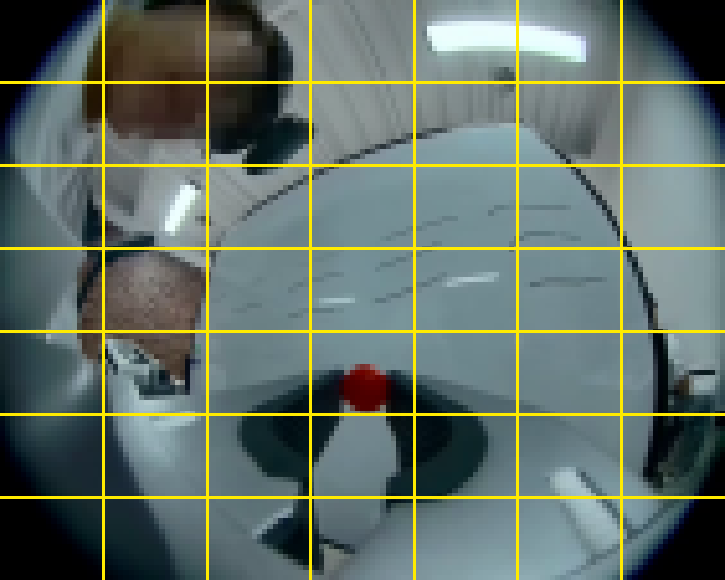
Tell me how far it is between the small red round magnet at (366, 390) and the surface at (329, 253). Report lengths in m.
0.302
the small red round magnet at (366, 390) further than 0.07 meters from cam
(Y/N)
Y.
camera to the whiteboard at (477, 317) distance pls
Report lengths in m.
0.194
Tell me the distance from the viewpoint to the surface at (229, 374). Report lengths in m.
0.346
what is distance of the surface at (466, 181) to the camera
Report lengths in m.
0.281
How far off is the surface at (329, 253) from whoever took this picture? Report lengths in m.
0.354
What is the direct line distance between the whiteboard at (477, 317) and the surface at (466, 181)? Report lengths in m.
0.272
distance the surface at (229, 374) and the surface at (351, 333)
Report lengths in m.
0.370
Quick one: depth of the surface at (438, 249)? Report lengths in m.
0.256
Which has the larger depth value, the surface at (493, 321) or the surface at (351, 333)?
surface at (351, 333)
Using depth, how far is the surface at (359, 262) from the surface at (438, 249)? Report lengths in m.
0.139
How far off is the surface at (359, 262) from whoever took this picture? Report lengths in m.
0.311
